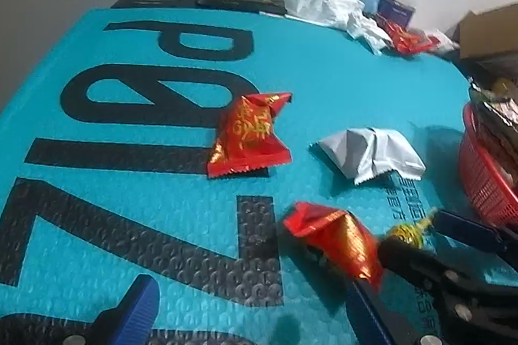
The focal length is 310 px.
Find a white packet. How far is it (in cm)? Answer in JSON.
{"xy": [372, 156], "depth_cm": 19.8}
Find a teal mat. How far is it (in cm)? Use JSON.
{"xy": [171, 221], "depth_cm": 17.4}
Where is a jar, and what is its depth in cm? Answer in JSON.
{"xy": [400, 2], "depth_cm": 36.9}
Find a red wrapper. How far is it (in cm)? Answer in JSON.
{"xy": [410, 40], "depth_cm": 36.1}
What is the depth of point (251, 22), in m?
0.344
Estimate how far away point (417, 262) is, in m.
0.136
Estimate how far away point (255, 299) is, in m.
0.156
